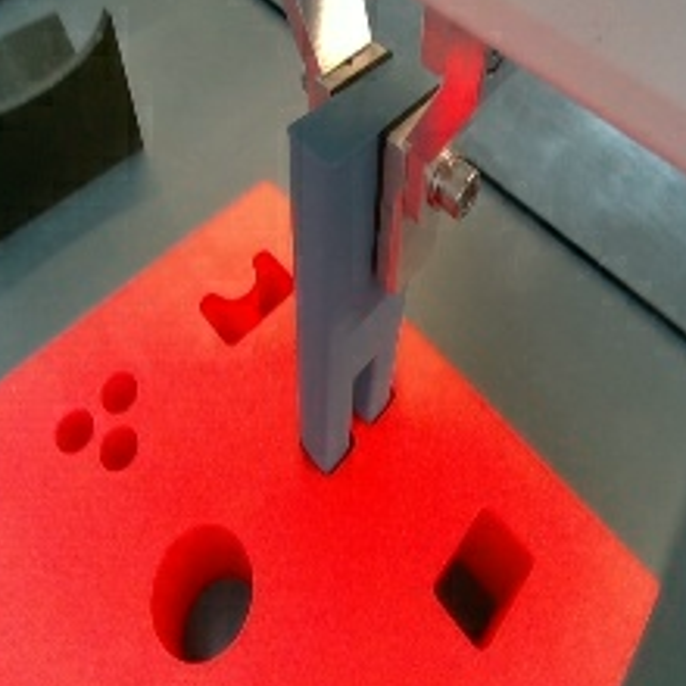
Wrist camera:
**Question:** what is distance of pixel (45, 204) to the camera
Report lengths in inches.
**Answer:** 12.6 inches

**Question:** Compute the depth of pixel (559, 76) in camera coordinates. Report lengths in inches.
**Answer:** 2.9 inches

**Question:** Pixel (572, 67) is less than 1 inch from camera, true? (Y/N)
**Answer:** N

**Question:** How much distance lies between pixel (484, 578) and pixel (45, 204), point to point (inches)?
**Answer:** 12.5 inches

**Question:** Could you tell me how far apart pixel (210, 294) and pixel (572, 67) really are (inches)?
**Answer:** 7.4 inches

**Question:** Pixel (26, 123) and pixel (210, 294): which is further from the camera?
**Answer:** Pixel (26, 123)

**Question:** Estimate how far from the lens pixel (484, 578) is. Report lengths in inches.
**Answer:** 8.5 inches

